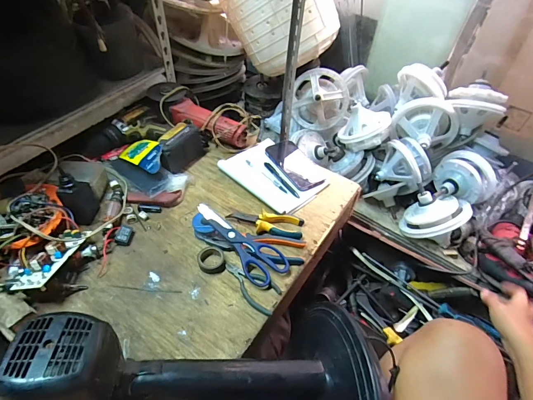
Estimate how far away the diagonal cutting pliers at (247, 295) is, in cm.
59.2
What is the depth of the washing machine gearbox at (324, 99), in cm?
92.7
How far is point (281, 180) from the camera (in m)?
0.76
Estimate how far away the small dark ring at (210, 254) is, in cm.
61.8
